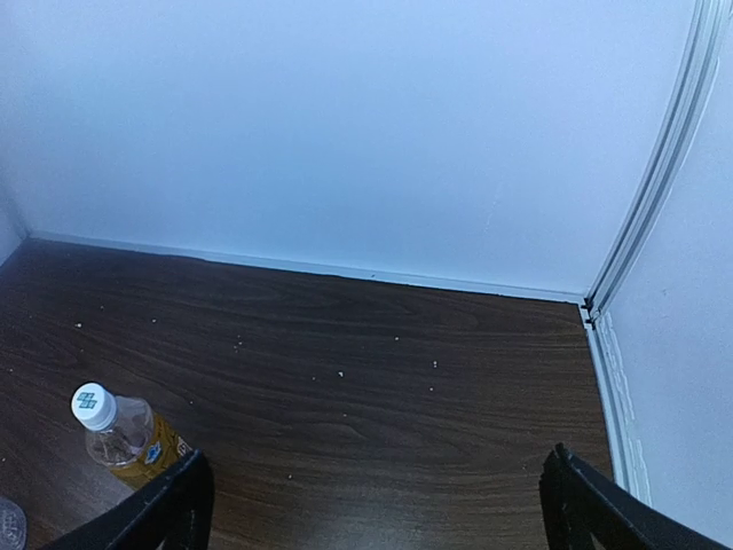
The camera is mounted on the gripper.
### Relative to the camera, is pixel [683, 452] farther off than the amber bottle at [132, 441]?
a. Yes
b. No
a

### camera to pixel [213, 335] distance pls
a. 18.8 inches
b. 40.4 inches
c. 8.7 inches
a

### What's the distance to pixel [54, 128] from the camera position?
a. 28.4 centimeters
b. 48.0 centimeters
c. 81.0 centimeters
b

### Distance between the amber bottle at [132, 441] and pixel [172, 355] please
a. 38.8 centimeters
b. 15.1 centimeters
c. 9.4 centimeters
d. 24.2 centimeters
d

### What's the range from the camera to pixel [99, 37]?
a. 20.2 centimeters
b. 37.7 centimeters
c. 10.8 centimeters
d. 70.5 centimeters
b

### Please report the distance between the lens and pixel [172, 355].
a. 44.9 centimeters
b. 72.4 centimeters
a

